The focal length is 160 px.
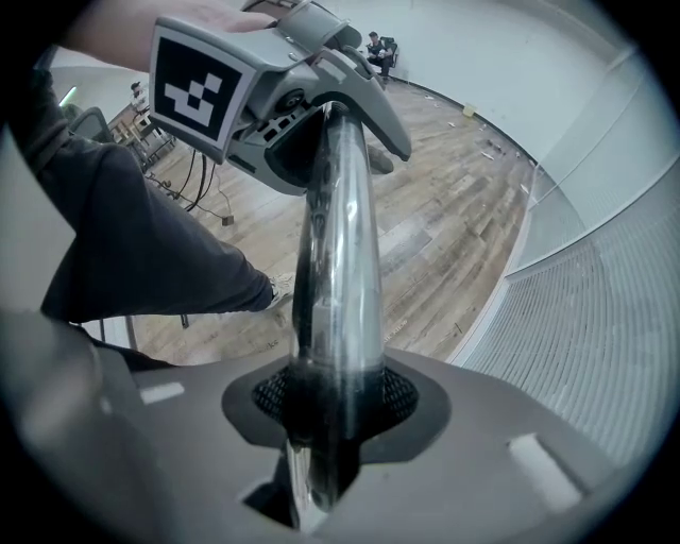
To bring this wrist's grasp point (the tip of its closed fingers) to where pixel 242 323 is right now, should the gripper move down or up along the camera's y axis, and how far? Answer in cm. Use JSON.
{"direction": "down", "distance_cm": 21.0}

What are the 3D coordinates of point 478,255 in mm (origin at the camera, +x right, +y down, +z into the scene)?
(863, -72, 829)

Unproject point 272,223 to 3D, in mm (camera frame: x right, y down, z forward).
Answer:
(-382, -243, 850)

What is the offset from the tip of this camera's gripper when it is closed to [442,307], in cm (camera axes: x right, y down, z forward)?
(51.3, 14.9, 60.7)

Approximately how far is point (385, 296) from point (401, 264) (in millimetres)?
194

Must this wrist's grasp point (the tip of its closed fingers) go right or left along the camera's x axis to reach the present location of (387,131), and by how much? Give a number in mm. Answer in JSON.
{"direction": "right", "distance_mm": 46}

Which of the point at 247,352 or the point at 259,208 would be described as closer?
the point at 247,352

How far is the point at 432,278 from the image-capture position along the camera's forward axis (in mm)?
766

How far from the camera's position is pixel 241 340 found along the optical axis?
634mm

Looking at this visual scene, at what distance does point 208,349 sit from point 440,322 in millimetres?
1133

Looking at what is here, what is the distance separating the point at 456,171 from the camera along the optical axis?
1.122m

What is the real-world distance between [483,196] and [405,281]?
3.809ft

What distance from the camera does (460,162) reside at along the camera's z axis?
3.909 ft

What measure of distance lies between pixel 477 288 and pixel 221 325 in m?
1.363

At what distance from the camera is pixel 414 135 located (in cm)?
130.3

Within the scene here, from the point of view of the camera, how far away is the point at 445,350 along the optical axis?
639 millimetres

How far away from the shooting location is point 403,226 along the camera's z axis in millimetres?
871

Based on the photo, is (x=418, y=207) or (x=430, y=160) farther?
(x=430, y=160)

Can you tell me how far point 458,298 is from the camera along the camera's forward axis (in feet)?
2.400

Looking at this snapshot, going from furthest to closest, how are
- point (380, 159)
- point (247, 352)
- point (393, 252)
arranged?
1. point (393, 252)
2. point (247, 352)
3. point (380, 159)

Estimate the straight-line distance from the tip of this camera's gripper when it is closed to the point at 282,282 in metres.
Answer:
0.595

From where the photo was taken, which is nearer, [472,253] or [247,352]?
[247,352]

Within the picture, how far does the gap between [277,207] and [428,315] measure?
39.38 inches

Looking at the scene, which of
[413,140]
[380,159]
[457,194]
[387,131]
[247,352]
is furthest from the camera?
[413,140]

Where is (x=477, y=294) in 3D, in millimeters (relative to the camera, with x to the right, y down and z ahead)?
(766, 156, 739)

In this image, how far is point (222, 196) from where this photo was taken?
3.007 ft

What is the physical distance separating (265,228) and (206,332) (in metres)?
0.621
